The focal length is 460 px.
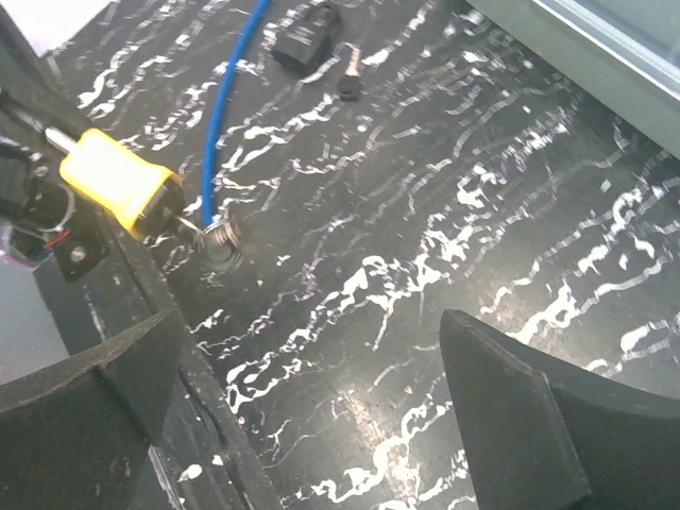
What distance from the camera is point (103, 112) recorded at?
2.016 feet

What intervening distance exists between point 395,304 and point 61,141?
1.073 feet

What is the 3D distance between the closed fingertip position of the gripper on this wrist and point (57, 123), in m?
0.121

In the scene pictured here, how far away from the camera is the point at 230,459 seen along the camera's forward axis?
0.456m

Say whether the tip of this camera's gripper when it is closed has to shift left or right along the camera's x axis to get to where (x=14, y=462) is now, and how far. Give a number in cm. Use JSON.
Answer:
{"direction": "left", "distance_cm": 3.2}

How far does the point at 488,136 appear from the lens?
45.6 cm

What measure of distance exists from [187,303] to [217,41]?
33.6cm

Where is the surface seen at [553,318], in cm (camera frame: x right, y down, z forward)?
(18.3, 5.5, 40.4)

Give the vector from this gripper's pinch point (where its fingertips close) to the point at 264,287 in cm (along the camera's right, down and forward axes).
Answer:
(-6.6, 1.5, 33.8)

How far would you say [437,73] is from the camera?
487mm

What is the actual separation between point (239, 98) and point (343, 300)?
0.923 ft

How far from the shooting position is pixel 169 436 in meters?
0.481

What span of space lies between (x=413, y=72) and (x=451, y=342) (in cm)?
42.1

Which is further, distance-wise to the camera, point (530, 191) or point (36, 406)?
point (530, 191)

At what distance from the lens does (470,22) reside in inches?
19.26

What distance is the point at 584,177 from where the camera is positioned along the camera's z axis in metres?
0.423

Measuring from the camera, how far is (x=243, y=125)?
542mm

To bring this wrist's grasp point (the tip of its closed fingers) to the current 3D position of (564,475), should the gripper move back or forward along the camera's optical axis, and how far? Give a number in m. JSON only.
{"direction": "back", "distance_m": 0.071}

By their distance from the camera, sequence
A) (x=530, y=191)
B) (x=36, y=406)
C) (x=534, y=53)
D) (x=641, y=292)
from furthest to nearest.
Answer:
(x=534, y=53)
(x=530, y=191)
(x=641, y=292)
(x=36, y=406)

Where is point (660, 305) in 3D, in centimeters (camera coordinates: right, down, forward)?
(26.0, 4.1, 38.4)

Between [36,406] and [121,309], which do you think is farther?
[121,309]

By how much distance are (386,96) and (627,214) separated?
25.6 centimetres

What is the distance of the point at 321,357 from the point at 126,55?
1.641 ft

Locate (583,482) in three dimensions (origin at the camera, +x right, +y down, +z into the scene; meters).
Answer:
(0.038, 0.035, 0.072)

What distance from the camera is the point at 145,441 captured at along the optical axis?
0.372 ft

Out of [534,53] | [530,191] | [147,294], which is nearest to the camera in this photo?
[530,191]
